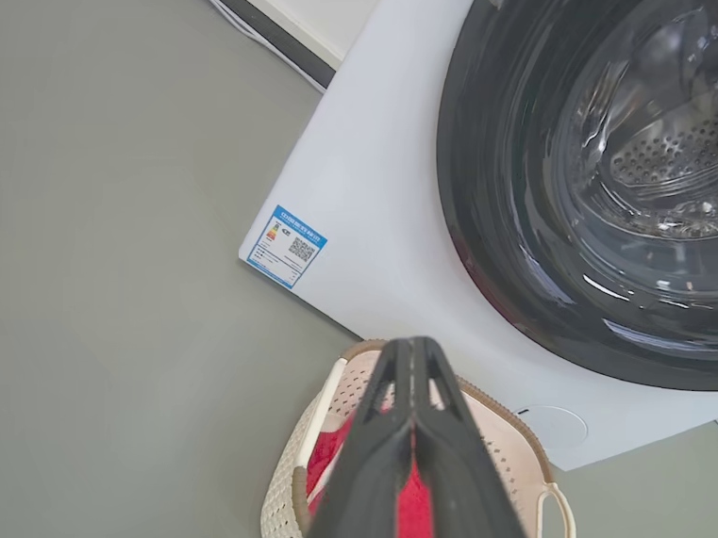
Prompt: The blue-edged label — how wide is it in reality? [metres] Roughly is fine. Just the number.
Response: 0.06

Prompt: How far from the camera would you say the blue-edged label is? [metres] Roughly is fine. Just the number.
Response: 0.53

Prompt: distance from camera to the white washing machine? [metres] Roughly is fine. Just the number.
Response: 0.40

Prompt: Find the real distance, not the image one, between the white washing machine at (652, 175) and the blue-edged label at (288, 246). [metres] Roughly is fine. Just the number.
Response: 0.39

